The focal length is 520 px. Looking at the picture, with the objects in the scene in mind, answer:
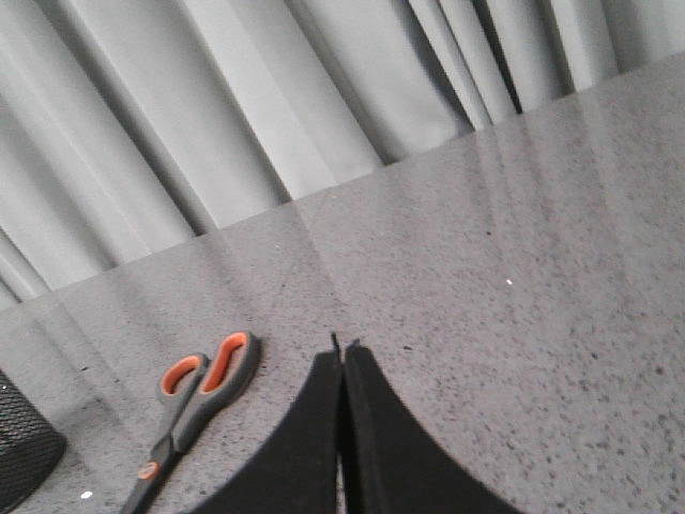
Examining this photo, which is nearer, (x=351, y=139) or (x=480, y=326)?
(x=480, y=326)

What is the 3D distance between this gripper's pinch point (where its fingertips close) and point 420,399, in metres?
0.157

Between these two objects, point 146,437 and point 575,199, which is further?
point 575,199

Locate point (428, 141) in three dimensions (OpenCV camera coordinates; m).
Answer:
(0.104, -0.132, 0.665)

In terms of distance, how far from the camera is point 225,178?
70.2 centimetres

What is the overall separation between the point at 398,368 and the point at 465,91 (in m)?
0.394

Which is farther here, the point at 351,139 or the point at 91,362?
the point at 351,139

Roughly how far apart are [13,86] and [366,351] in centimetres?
78.3

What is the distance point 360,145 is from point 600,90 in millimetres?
271

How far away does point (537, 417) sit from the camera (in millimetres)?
224

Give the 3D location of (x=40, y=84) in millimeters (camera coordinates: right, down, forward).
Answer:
(-378, -200, 653)

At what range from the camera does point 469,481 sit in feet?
0.218

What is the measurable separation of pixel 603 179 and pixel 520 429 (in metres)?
0.227

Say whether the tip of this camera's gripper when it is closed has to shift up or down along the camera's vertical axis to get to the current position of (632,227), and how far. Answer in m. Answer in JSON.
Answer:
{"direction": "up", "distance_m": 0.043}

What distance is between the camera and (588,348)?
24.4 centimetres

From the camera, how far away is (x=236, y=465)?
0.281 meters

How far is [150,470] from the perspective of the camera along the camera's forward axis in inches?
11.64

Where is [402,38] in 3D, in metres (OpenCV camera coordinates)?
(0.063, -0.233, 0.591)

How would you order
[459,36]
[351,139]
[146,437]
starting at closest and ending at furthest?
[146,437] < [459,36] < [351,139]

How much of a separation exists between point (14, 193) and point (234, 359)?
0.554 metres

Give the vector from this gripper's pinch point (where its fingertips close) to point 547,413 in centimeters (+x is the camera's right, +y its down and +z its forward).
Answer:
(8.4, 3.9, 10.6)

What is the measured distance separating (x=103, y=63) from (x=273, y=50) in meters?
0.236

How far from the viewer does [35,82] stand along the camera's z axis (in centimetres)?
65.3

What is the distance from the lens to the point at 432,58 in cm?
60.8

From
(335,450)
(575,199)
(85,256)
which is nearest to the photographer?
(335,450)

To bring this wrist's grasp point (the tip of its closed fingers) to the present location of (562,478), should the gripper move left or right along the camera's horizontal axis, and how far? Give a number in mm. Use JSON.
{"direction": "right", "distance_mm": 79}

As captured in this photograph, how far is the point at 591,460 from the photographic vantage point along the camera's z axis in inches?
7.75
